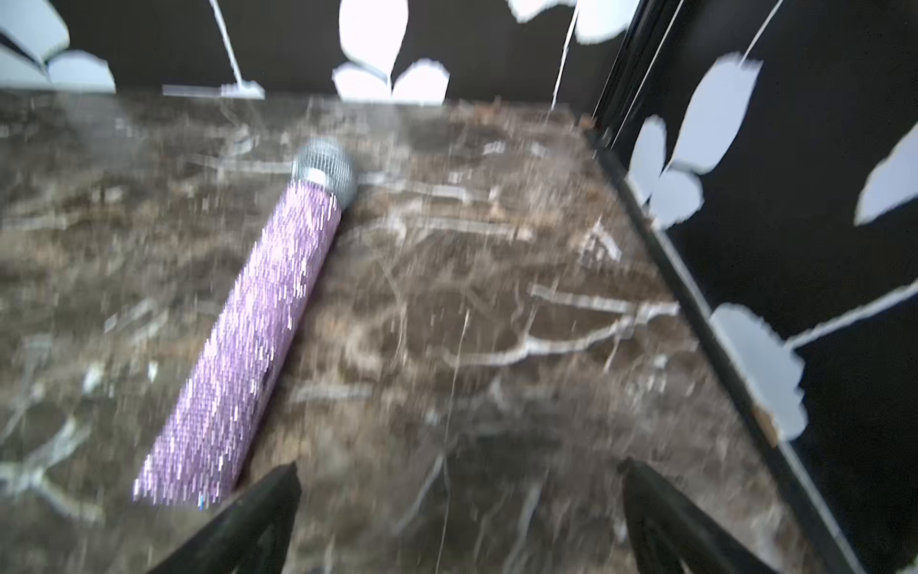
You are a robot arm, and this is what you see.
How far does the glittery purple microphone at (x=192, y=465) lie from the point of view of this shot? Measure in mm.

around 139mm

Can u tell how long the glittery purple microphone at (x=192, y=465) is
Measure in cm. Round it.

around 22cm

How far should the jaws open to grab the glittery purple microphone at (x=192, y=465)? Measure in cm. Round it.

around 4cm

